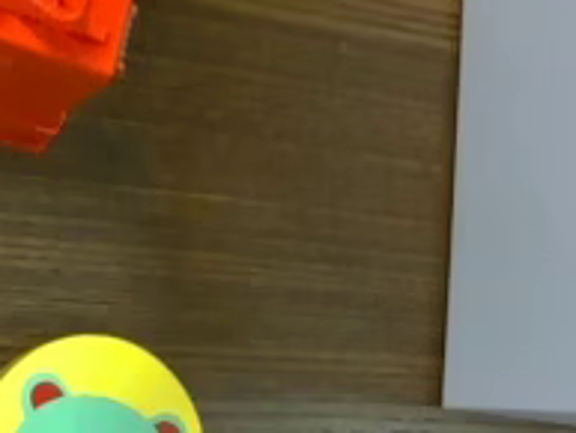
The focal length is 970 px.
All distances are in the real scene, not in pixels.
Q1. Any idea how far the point at (43, 186) is from the point at (398, 204)?
A1. 9.2 centimetres

Q2. Distance of the point at (398, 204) from camera < 40 centimetres? Return a boolean.
A2. true

Q3. I wonder if the point at (43, 186) is further away from the camera than the point at (353, 162). Return a boolean.
A3. false

Q4. Depth of the point at (365, 150) from the viewer?
A4. 24.6 centimetres

Q5. Depth of the point at (58, 34) from the viewer?
A5. 13.6 centimetres

Q6. Find the depth of the point at (19, 79).
A6. 14.4 centimetres

Q7. So how far away from us is the point at (341, 67) in this picture?
A7. 24.6 centimetres

